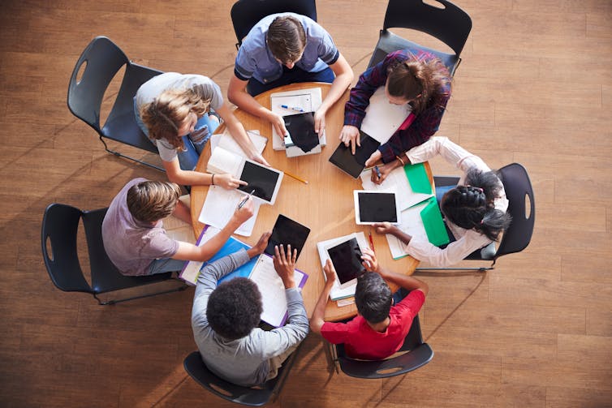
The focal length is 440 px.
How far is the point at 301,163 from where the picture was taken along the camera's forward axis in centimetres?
226

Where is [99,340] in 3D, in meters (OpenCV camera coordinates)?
(-1.36, 0.90, 2.89)

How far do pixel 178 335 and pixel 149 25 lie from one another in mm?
2307

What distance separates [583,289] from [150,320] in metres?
2.90

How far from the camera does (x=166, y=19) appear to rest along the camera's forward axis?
11.0 ft

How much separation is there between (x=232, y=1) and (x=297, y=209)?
2024 millimetres

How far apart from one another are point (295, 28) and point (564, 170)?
223 centimetres

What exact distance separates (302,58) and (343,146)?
0.59 meters

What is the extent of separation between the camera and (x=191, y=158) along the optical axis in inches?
102

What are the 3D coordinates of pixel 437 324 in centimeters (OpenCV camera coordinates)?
(87, 80, 292)

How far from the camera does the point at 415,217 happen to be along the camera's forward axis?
2197mm

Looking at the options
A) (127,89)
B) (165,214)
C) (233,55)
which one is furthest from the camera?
(233,55)

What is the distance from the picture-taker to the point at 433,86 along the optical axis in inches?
83.0

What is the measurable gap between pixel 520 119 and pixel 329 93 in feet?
5.44

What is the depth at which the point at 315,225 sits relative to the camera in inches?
85.5

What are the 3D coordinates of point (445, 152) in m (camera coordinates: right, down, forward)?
(0.73, -0.27, 2.31)

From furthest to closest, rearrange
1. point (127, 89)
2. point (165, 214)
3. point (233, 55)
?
1. point (233, 55)
2. point (127, 89)
3. point (165, 214)

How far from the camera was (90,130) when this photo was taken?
10.5 feet

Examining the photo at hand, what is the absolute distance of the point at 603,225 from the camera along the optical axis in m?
3.04

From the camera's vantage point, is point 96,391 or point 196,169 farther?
point 96,391

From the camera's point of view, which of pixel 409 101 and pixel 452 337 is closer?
pixel 409 101

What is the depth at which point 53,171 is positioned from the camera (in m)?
3.14

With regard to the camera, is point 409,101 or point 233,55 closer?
point 409,101
